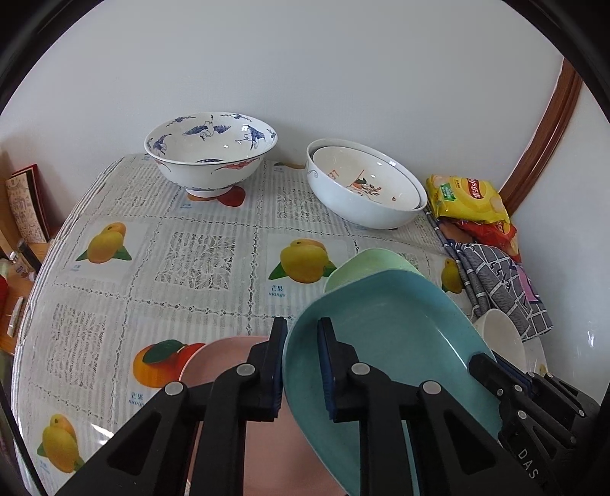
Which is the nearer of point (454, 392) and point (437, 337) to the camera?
point (454, 392)

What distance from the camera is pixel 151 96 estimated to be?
260 millimetres

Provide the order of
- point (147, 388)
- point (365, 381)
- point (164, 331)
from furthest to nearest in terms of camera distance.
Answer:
point (164, 331), point (147, 388), point (365, 381)

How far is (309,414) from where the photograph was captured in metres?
0.09

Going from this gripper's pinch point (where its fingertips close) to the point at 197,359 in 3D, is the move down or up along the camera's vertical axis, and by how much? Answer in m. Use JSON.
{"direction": "down", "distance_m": 0.035}

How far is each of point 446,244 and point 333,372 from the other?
384 millimetres

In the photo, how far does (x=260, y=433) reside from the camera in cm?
14.6

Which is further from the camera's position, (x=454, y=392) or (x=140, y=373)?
(x=140, y=373)

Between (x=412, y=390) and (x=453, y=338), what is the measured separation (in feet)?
0.34

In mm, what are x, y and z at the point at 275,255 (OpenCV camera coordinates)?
(-28, -11, 260)

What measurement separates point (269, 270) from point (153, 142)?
0.24m

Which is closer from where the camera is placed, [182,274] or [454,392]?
[454,392]

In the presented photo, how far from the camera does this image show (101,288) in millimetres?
179

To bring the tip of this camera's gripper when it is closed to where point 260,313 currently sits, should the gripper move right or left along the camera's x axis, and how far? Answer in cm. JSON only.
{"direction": "left", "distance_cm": 3.8}

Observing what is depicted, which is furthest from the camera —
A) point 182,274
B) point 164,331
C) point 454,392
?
point 182,274

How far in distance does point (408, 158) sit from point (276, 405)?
0.51 m

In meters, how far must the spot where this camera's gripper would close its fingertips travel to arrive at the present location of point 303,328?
0.02

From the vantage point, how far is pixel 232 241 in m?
0.26

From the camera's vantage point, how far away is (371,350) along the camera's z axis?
5.31 inches

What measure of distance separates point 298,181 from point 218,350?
11.76 inches

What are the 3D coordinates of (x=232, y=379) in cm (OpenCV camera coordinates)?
(-2.4, 4.0, 7.3)

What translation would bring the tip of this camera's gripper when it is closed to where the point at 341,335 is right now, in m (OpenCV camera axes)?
(0.024, 0.006, 0.002)

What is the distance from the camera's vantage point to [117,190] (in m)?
0.26

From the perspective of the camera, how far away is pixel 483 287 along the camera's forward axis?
0.28 metres

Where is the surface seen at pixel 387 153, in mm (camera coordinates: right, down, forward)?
(176, -227, 414)

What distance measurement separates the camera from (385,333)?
0.14m

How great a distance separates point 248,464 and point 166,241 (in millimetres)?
239
